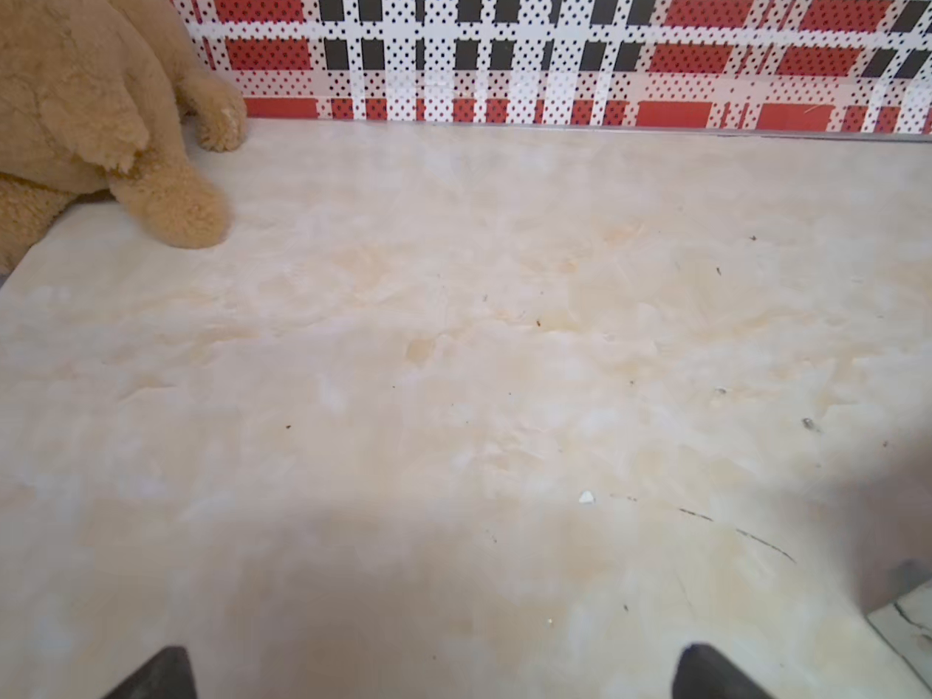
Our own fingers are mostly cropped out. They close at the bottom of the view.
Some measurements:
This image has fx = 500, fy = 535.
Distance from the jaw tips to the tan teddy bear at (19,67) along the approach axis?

about 199 millimetres

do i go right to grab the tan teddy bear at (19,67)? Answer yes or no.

no

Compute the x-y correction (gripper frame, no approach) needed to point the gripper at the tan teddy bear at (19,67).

183 millimetres to the left, then 110 millimetres up

